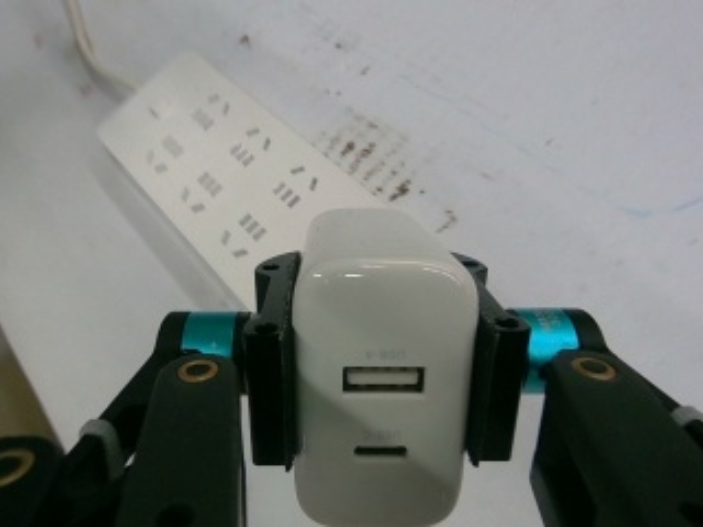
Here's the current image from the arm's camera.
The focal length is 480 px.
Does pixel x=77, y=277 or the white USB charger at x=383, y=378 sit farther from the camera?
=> pixel x=77, y=277
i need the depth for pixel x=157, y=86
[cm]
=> 30.6cm
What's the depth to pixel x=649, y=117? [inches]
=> 10.4in
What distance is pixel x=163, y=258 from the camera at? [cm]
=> 28.9cm
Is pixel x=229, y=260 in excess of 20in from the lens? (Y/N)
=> N
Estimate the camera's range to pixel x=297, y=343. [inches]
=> 3.1in
